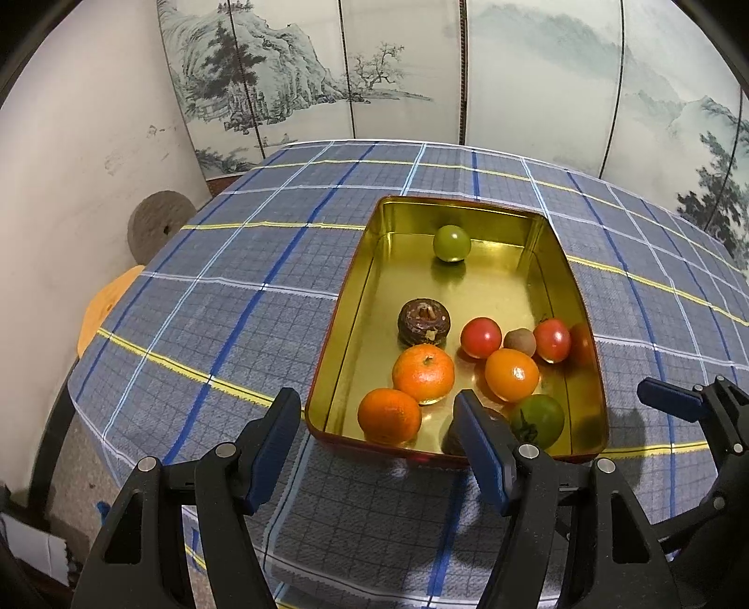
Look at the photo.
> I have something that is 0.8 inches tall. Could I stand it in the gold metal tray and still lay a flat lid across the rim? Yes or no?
yes
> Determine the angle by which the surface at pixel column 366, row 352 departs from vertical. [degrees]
88
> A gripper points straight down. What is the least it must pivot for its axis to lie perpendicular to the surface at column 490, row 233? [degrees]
90
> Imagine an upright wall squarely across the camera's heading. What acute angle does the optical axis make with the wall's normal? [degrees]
49
